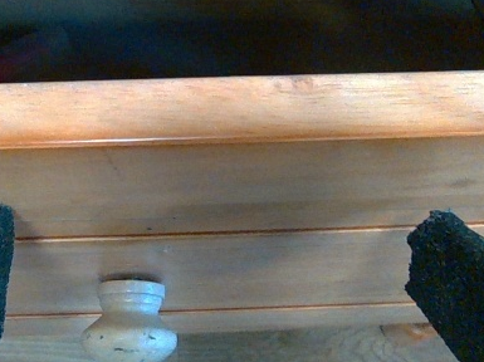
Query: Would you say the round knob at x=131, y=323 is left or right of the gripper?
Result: left
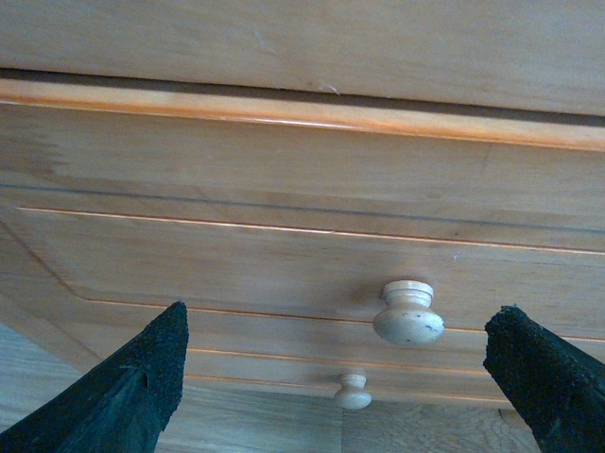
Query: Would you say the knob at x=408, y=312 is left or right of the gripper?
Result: right
